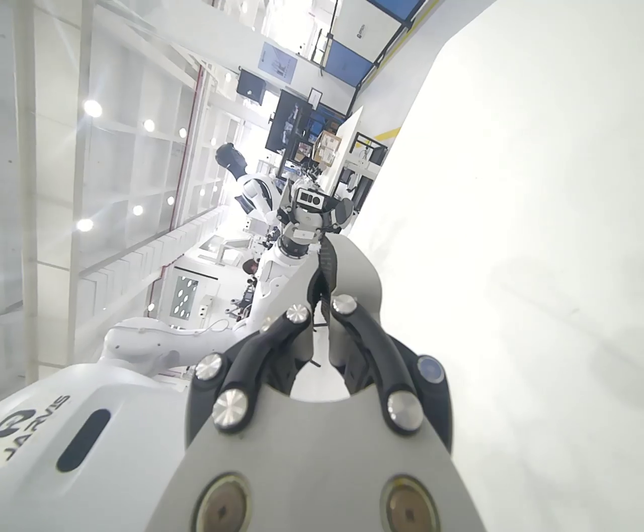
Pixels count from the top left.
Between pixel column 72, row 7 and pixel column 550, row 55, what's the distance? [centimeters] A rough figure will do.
411 centimeters.
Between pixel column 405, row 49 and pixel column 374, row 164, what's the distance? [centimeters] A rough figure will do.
233 centimeters.
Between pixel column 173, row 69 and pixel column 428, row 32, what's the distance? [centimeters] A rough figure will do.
422 centimeters.
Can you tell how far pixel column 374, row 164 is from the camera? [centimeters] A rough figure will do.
153 centimeters.
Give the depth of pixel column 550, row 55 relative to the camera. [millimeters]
259 millimeters.
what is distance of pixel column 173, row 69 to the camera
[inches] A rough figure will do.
155 inches.
